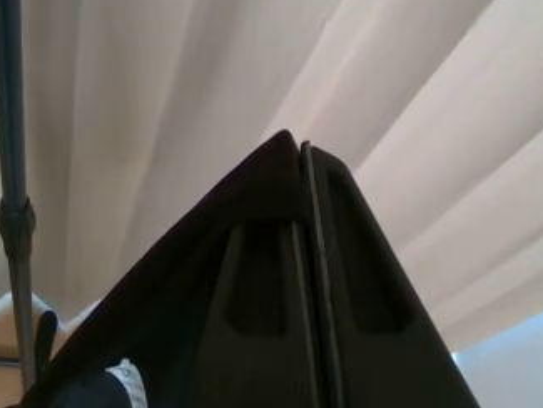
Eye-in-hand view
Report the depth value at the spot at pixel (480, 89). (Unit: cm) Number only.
65.4

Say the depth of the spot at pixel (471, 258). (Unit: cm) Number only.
101.9

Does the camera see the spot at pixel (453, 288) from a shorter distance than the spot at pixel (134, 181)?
No

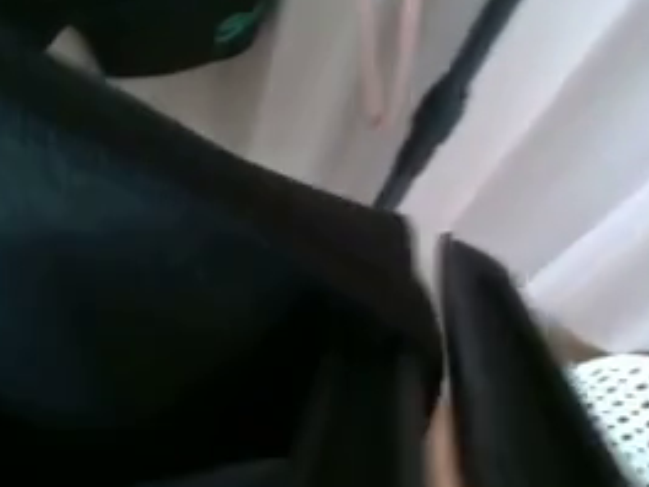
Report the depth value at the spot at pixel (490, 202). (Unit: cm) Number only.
105.4

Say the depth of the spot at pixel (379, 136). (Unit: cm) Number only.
98.2

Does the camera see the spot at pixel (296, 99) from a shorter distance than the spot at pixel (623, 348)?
Yes

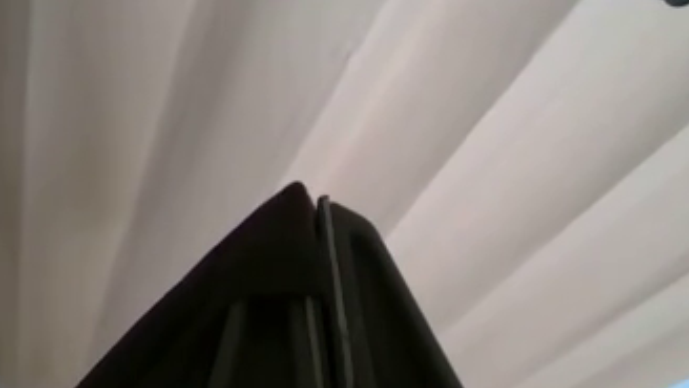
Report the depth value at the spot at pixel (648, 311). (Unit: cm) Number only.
96.3

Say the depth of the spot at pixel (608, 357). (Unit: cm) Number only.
107.9

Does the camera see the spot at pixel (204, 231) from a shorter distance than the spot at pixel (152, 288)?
Yes

